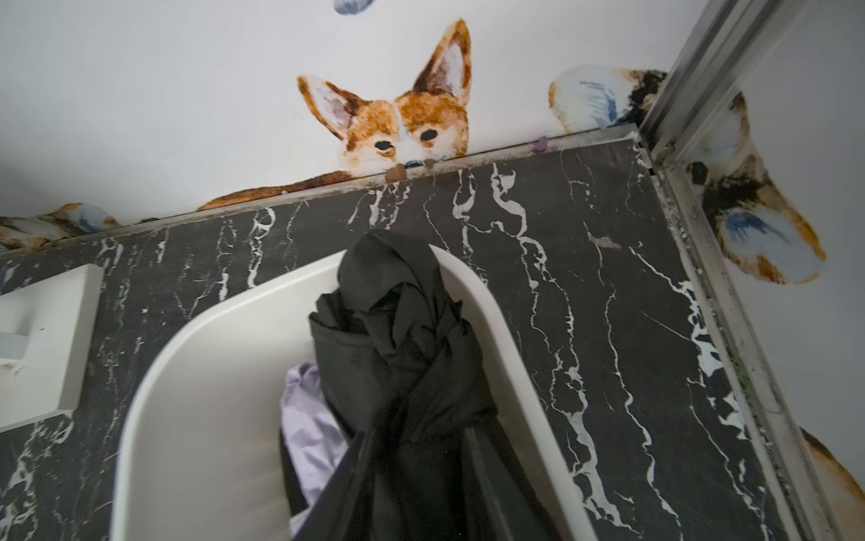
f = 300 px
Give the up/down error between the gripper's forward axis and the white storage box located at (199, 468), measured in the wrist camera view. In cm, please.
down: 5.1 cm
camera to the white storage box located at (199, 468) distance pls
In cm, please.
approx. 14.2 cm
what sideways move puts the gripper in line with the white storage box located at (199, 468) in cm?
left: 10.4 cm
